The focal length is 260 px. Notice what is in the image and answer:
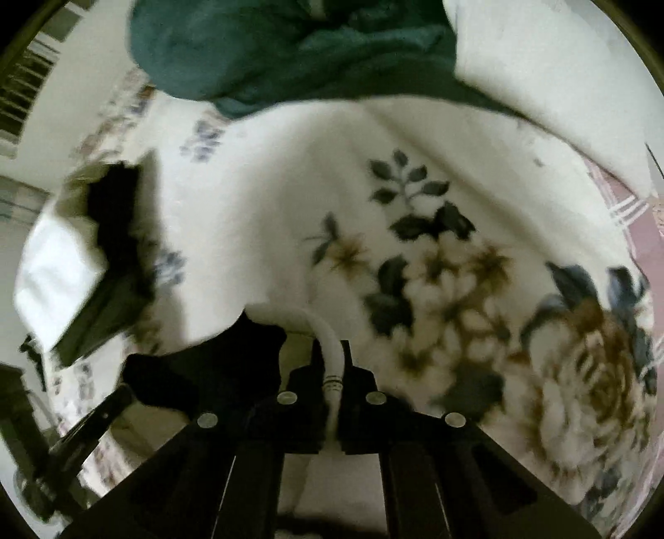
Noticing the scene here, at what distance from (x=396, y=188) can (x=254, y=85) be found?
193 mm

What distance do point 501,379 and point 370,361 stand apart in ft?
0.330

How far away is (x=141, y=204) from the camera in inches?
11.72

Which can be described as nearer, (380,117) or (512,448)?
(512,448)

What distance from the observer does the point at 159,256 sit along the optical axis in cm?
26.4

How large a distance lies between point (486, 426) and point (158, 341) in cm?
33.7

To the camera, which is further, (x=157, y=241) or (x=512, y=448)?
(x=157, y=241)

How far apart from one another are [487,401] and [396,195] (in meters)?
0.171

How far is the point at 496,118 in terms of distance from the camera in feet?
0.532

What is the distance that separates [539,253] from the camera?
0.144m

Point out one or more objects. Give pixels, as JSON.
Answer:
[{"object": "white pillow", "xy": [560, 83]}]

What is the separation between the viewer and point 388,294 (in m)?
0.180

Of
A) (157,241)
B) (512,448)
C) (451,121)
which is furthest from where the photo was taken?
(157,241)

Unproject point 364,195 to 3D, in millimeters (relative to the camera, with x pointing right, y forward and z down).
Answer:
(28, 196, -69)

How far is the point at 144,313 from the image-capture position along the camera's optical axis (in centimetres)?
26.2

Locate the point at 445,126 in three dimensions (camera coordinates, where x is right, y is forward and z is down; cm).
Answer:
(10.0, 17.6, -13.5)

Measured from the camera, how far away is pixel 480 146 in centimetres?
16.6

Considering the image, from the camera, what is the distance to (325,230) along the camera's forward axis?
20.2 cm
